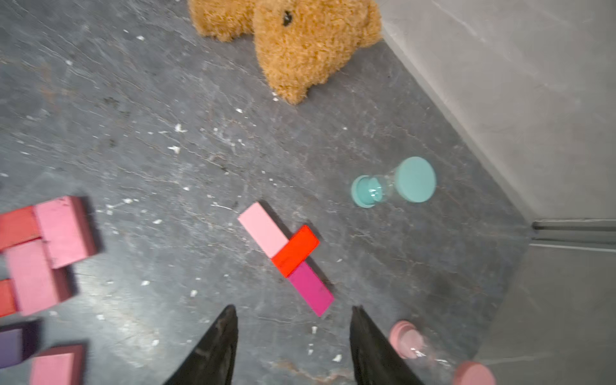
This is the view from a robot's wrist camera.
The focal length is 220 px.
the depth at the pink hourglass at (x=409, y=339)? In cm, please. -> 27.9 cm, roughly.
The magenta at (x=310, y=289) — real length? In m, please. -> I'd say 0.060 m.
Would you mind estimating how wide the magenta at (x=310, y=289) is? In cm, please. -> I'd put it at 2.9 cm.
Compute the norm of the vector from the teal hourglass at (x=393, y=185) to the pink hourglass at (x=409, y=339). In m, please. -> approx 0.197 m
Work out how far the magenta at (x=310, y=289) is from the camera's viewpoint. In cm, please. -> Maybe 26.1 cm.
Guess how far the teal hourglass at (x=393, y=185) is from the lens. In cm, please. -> Roughly 22.9 cm from the viewpoint.
